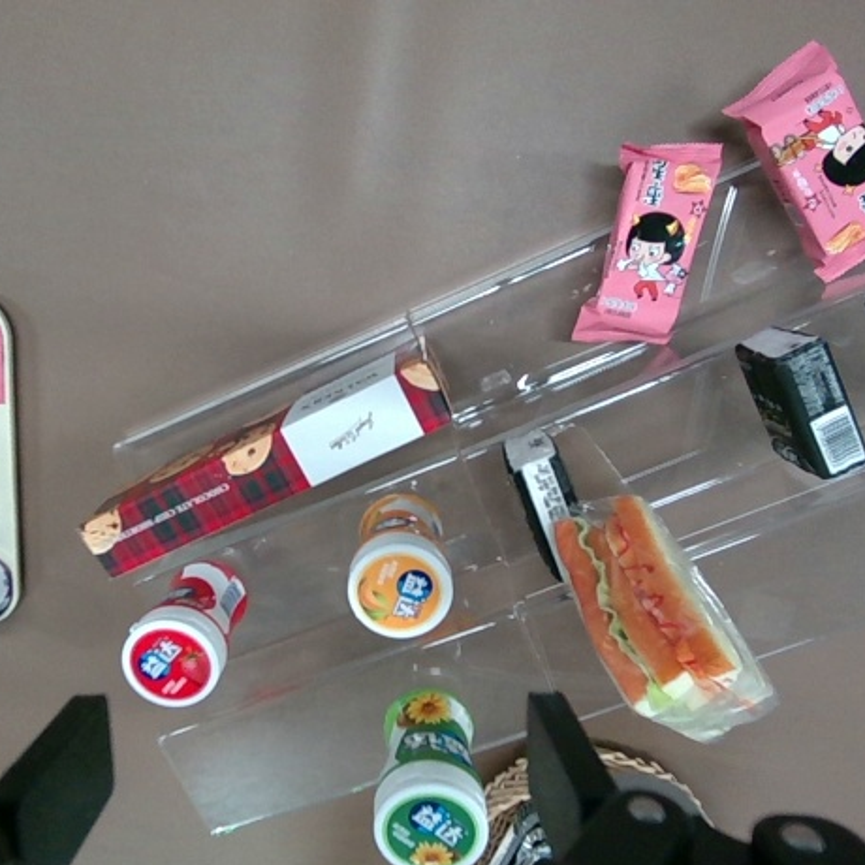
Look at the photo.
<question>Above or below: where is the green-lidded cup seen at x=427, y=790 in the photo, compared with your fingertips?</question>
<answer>below</answer>
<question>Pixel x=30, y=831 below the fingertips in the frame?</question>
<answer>yes</answer>
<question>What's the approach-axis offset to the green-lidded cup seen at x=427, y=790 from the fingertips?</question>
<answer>17 centimeters</answer>
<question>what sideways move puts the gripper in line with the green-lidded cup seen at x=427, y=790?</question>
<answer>4 centimeters right</answer>
